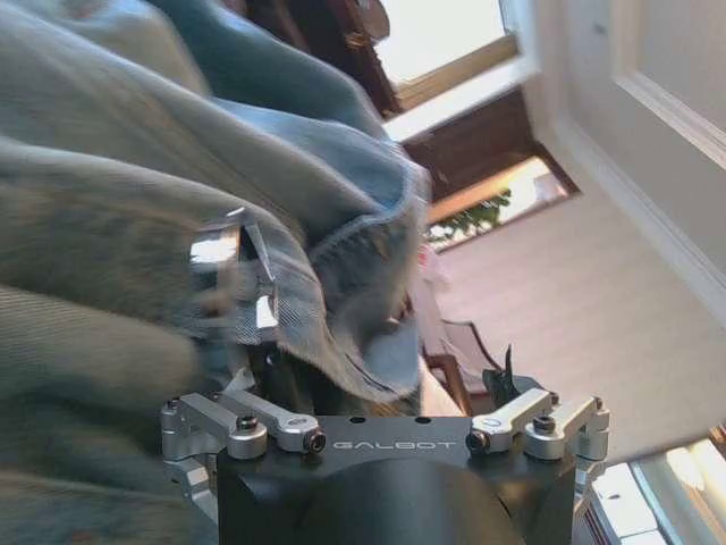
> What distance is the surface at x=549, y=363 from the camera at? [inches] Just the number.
136.0
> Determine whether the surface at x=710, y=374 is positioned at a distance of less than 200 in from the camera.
yep
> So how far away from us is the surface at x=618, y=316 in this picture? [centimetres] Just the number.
342.7
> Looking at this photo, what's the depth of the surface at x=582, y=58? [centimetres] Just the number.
378.8
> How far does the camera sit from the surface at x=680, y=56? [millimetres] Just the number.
2806
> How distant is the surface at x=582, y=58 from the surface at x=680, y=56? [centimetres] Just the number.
109.5
